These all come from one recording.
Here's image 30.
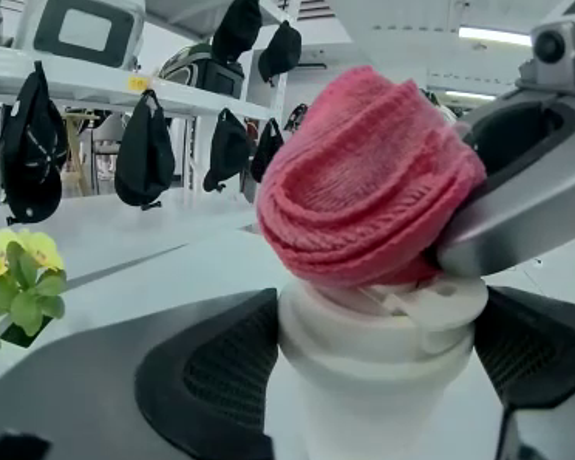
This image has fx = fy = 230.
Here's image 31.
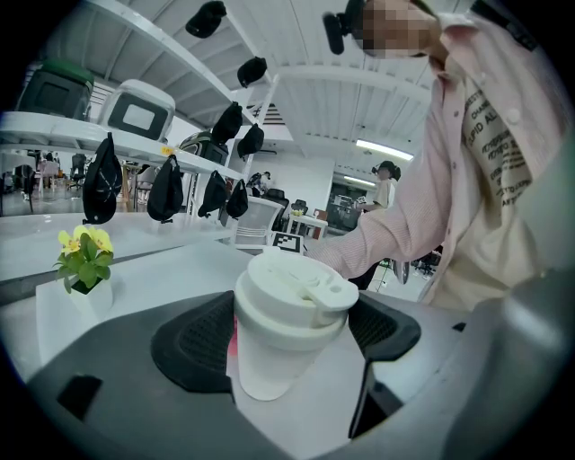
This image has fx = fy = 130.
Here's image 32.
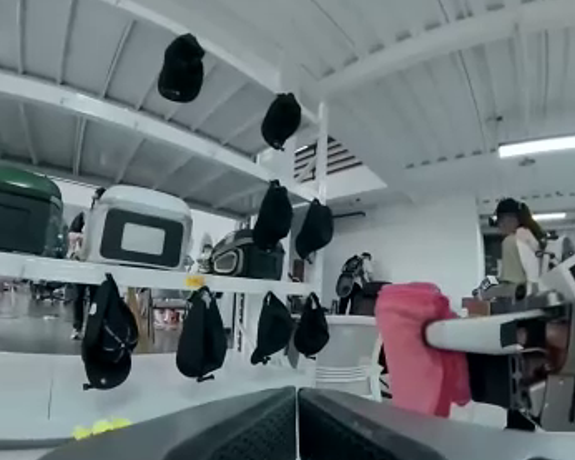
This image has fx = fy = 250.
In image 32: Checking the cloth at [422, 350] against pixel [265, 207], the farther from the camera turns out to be pixel [265, 207].
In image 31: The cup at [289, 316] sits 0.060 metres from the camera.
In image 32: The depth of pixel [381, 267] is 4.546 metres.
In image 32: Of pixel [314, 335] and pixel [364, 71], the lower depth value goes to pixel [314, 335].
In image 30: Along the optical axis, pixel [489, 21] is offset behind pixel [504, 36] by 0.203 metres.
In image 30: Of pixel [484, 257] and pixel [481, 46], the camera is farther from pixel [481, 46].
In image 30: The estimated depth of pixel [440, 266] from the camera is 0.083 metres.
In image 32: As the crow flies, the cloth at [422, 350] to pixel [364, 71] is 2.286 metres.
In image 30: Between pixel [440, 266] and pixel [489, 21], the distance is 3.684 metres.
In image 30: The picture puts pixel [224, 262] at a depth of 0.512 metres.
